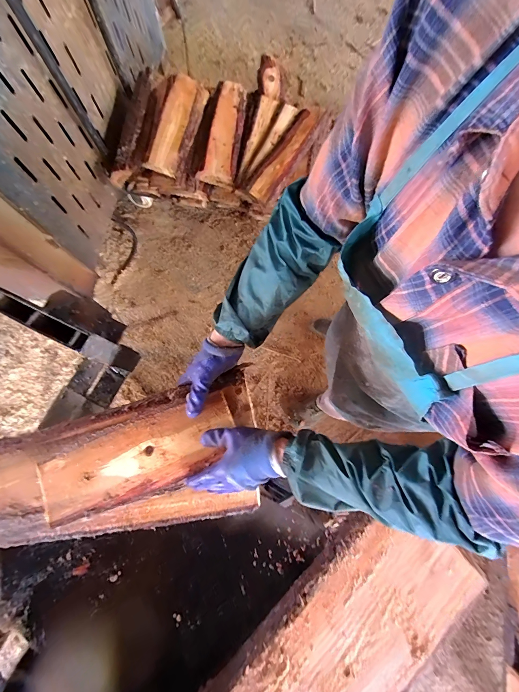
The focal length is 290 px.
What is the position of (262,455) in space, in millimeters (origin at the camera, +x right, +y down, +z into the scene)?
(4, 151, 406)

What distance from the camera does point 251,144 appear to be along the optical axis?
1.22 metres

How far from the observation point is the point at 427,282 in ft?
0.66

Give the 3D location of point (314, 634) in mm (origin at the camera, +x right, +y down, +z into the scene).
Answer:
(82, 432, 440)

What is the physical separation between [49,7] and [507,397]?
1.53 metres

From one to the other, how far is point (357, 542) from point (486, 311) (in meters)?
0.45

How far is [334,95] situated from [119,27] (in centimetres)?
115.2

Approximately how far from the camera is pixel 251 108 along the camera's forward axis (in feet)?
4.13

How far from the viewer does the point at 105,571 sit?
529 mm

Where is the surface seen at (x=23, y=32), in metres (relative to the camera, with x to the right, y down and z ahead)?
(-0.690, -0.917, 0.858)

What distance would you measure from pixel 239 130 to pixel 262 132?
0.10 meters

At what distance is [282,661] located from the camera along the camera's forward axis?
43.4 cm

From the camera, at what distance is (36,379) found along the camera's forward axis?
1.34 metres

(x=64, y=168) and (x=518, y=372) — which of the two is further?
(x=64, y=168)

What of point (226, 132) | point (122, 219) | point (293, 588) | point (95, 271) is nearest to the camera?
point (293, 588)

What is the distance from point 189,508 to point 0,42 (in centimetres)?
128.0

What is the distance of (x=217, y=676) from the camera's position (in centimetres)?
47.0

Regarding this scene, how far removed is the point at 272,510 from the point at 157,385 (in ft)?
3.02

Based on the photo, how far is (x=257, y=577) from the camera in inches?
20.44

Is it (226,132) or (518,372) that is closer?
(518,372)

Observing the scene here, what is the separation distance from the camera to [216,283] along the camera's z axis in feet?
4.75

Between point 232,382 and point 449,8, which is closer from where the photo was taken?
point 449,8

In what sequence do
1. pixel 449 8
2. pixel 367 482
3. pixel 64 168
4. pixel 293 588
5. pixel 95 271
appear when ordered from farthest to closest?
pixel 95 271, pixel 64 168, pixel 293 588, pixel 367 482, pixel 449 8
